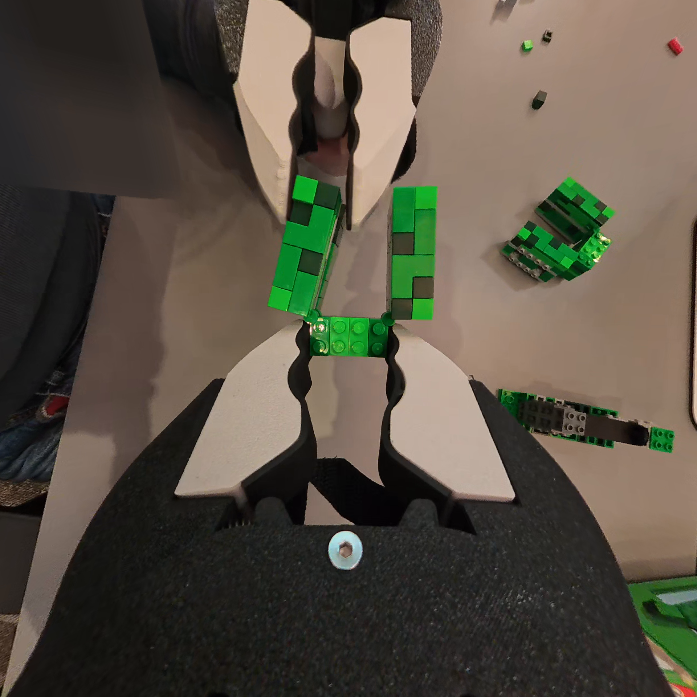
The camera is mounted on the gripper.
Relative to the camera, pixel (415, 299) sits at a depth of 0.109 m.
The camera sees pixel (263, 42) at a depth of 0.117 m.
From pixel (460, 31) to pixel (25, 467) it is 0.630 m.
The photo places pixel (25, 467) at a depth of 0.312 m.
